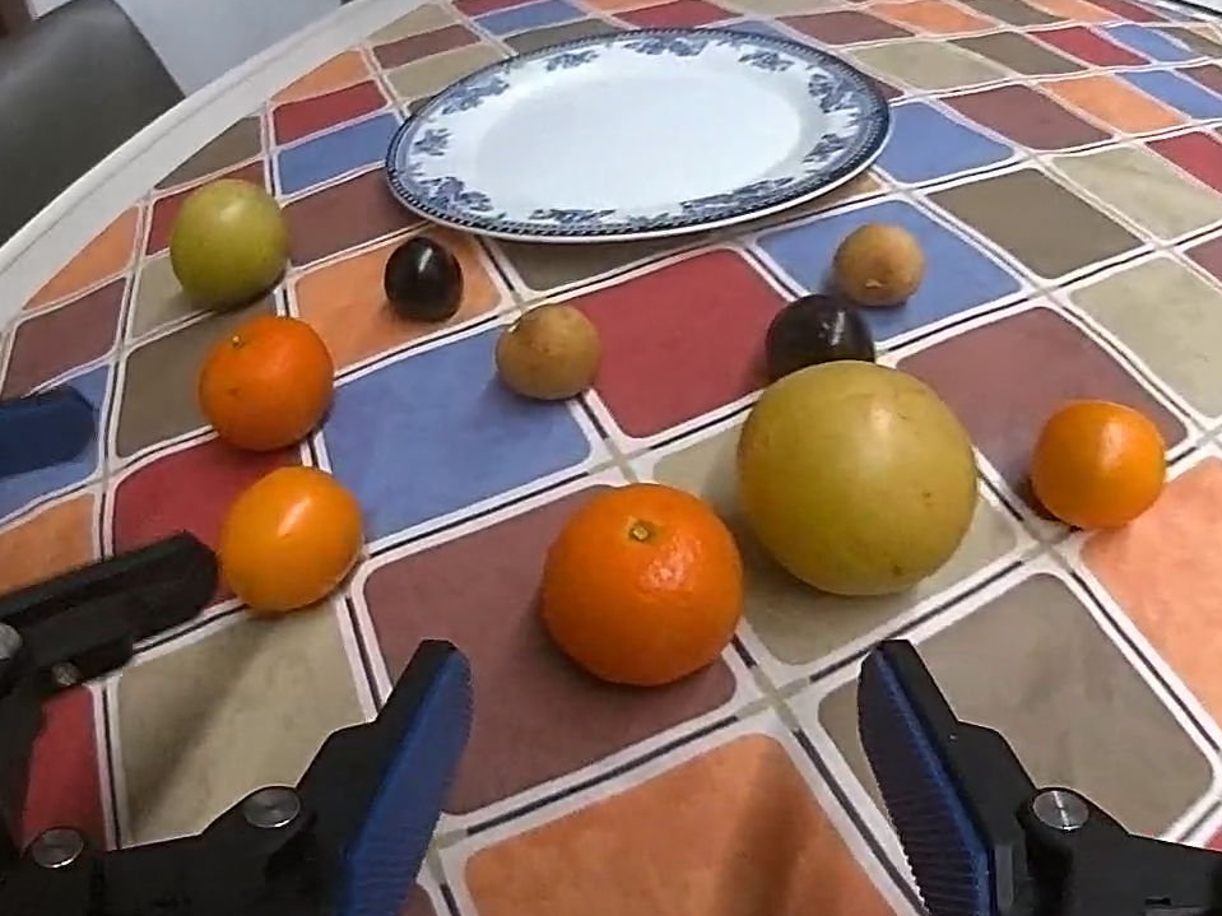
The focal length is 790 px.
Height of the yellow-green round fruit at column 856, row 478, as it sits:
1.7 inches
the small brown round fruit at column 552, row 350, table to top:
1.0 inches
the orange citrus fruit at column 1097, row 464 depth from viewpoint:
6.3 inches
